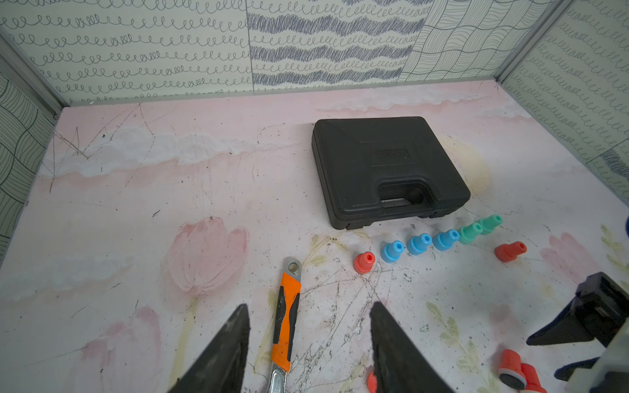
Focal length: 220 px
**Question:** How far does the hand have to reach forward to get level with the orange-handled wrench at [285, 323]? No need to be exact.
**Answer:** Moving straight along its axis, the tool tip reaches the level of the orange-handled wrench at [285, 323] after 11 centimeters.

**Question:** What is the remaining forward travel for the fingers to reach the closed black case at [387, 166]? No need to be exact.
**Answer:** Along where the gripper points, the separation between its tips and the closed black case at [387, 166] is 28 centimeters.

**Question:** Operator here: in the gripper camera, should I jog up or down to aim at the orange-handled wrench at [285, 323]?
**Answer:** Judging by the wrist camera, the tool tip reaches alignment with the orange-handled wrench at [285, 323] by moving down.

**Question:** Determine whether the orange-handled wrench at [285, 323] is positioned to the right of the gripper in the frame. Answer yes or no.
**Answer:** no

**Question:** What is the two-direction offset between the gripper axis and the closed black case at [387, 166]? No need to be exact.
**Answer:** To center the closed black case at [387, 166] on the tool axis, the gripper moves 13 centimeters right and 4 centimeters down.

